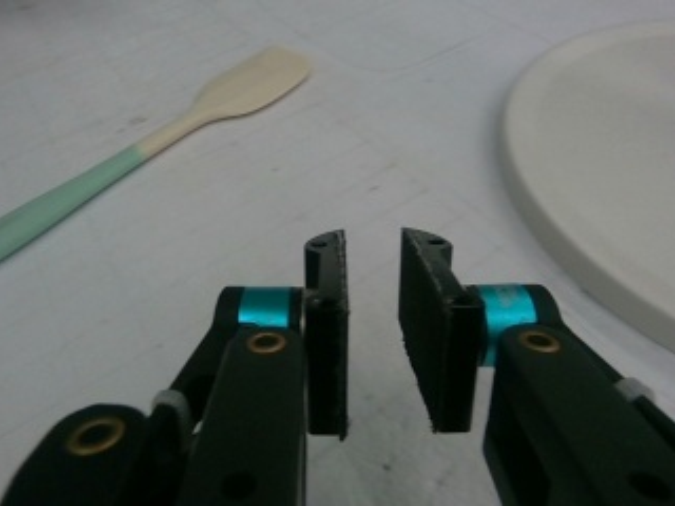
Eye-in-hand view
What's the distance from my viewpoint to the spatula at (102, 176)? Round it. Approx. 20 cm.
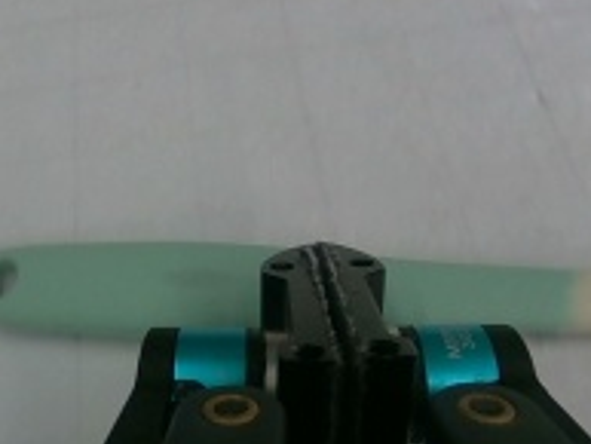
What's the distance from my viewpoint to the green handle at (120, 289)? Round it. Approx. 11 cm.
